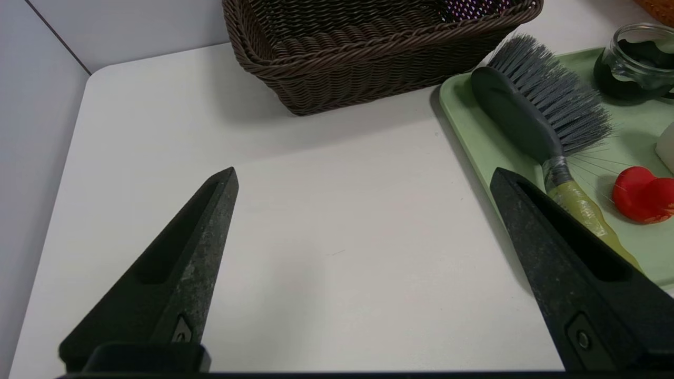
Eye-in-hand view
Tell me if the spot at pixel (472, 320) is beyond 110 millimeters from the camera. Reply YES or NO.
YES.

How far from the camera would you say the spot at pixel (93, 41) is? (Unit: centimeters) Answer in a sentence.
The spot at pixel (93, 41) is at a depth of 43 centimeters.

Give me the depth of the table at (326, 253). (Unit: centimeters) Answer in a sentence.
From the lens, the table at (326, 253) is about 30 centimeters away.

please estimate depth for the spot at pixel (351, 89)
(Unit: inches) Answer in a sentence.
In this image, the depth of the spot at pixel (351, 89) is roughly 14 inches.

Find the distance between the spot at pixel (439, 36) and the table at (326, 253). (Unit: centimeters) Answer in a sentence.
The Euclidean distance from the spot at pixel (439, 36) to the table at (326, 253) measures 22 centimeters.

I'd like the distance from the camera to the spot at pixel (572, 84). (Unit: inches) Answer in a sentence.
The distance from the camera to the spot at pixel (572, 84) is 13 inches.

